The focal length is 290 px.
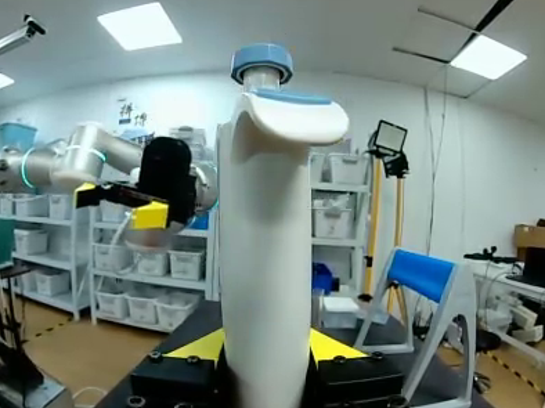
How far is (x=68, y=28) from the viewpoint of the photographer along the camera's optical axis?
1.750 m

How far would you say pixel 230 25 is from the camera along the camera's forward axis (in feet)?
6.828

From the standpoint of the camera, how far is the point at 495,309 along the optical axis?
7.457ft

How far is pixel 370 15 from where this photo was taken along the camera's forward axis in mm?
1791

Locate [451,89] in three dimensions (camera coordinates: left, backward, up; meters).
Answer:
(-1.986, -2.634, 1.318)

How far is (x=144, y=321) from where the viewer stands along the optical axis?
217.3 cm

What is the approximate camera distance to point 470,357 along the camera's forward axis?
346 mm

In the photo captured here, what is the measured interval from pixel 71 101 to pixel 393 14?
11.936 feet

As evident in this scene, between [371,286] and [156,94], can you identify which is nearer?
[371,286]

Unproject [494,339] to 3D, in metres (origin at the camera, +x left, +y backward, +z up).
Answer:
(-1.536, -1.406, -0.890)

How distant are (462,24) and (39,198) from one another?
4.294 metres

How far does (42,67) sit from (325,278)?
3663mm

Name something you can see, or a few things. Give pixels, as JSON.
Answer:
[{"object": "pipette", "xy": [271, 304]}]

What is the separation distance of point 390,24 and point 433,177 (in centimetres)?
158.6

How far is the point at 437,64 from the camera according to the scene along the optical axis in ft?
7.367

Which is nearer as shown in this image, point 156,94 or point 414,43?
point 414,43

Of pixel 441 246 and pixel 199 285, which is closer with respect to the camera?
pixel 199 285

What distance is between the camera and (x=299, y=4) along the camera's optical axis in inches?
70.23
